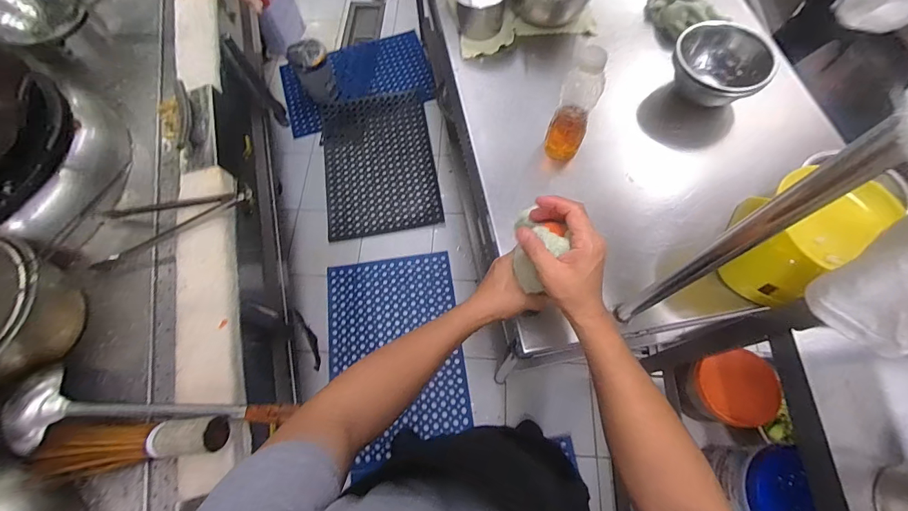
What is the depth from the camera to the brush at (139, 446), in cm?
59.6
